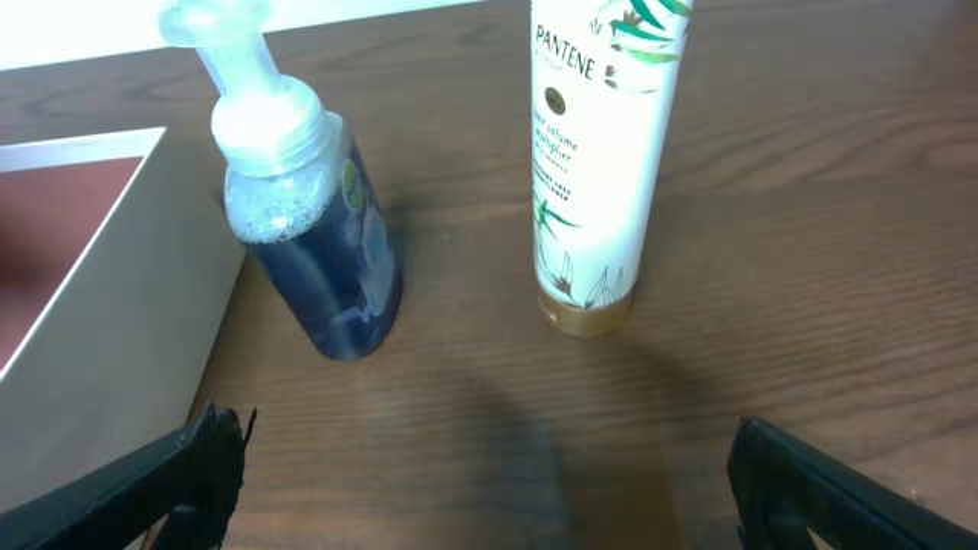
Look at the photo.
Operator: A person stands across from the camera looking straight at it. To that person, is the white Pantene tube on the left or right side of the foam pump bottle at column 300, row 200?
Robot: left
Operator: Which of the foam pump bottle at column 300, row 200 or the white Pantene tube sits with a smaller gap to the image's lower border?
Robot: the foam pump bottle
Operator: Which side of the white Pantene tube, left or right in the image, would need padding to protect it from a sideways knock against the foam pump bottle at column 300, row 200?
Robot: left
